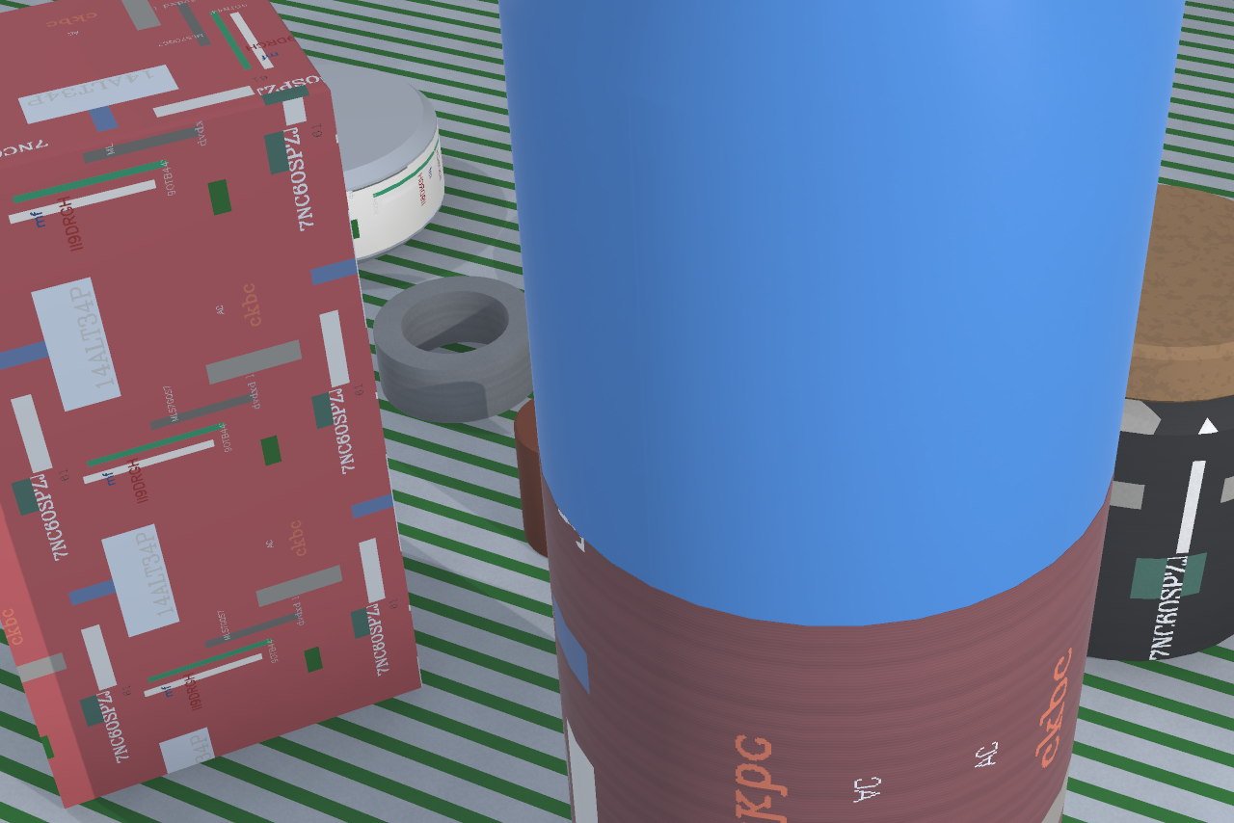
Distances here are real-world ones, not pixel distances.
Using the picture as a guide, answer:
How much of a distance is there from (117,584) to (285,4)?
41.9 centimetres

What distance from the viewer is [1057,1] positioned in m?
0.212

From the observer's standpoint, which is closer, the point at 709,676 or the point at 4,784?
the point at 709,676

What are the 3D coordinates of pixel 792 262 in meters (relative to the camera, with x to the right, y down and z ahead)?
(0.021, -0.017, 0.222)

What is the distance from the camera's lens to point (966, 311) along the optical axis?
227 millimetres

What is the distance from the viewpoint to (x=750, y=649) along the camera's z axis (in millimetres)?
262

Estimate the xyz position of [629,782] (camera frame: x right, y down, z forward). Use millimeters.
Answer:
(2, 58, 297)

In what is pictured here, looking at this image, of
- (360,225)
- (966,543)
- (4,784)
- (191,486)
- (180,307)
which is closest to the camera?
(966,543)

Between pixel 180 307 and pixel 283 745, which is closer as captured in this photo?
pixel 180 307

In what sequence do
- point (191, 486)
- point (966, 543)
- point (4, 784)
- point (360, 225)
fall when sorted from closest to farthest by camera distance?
point (966, 543)
point (191, 486)
point (4, 784)
point (360, 225)

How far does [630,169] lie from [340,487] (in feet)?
0.690

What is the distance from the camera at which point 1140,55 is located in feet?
0.724

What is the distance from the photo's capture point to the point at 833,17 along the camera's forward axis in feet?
0.681

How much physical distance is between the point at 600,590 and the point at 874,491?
0.051 meters

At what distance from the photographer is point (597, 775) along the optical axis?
1.004 feet

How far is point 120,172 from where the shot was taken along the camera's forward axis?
1.165ft

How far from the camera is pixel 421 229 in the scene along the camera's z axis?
2.049 ft

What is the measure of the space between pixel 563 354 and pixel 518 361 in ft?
0.958

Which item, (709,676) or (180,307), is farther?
(180,307)

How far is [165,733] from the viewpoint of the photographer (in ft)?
1.439

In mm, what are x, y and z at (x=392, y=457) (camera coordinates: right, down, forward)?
(-64, 13, 537)

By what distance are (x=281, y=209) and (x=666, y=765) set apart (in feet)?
0.485

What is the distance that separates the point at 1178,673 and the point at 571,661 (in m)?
0.216
